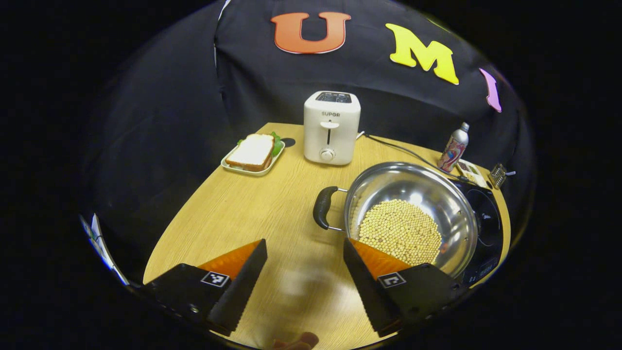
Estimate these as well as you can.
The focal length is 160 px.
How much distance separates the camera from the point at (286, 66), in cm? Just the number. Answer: 41.7
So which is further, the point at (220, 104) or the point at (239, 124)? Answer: point at (239, 124)
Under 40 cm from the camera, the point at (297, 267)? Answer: Yes.
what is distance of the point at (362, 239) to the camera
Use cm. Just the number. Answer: 21.8
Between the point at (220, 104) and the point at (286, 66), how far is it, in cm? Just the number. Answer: 30.5
